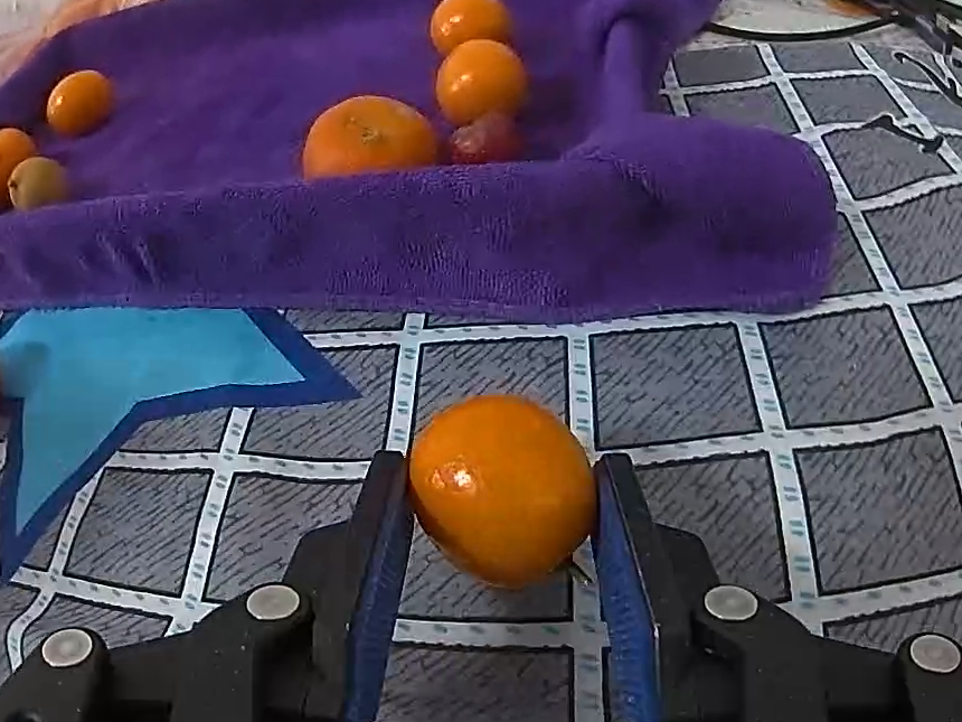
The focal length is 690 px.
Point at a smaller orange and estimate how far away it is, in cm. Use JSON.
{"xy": [484, 73], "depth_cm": 21.8}
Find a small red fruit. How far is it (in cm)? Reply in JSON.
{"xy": [490, 139], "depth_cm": 19.9}
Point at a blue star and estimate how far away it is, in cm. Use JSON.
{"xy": [86, 376], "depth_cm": 18.3}
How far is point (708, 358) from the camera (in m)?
0.158
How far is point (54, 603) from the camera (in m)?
0.128
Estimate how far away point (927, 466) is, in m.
0.125
